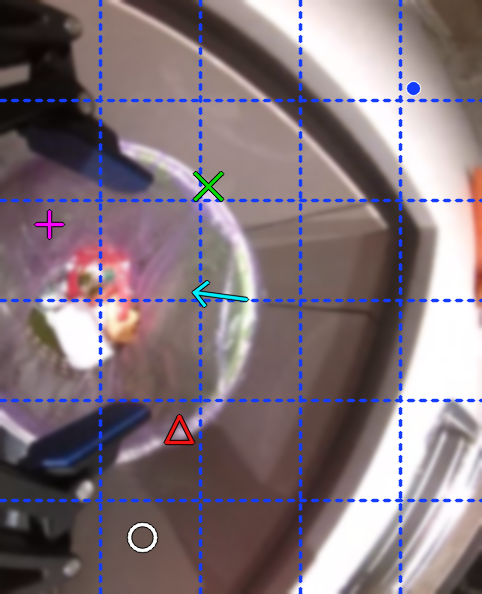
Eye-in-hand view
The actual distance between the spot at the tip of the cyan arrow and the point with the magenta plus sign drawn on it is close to 16 cm.
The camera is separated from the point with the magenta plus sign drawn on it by 23 cm.
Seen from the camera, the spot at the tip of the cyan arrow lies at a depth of 31 cm.
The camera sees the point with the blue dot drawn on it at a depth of 19 cm.
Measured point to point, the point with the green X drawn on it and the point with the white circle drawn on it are 39 cm apart.
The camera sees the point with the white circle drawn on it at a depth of 26 cm.
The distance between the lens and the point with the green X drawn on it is 25 cm.
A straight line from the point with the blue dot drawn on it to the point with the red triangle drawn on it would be 37 cm long.
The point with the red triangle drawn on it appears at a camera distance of 25 cm.
